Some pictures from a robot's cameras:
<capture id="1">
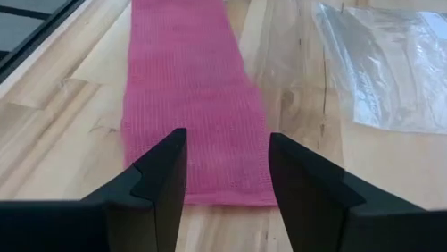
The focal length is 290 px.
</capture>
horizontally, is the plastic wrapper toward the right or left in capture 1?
right

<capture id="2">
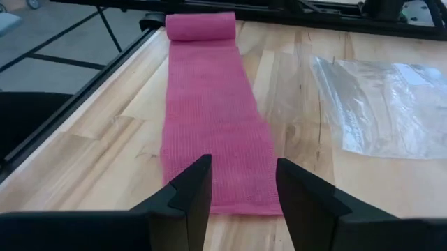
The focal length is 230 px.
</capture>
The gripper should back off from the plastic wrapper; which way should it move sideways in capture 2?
left

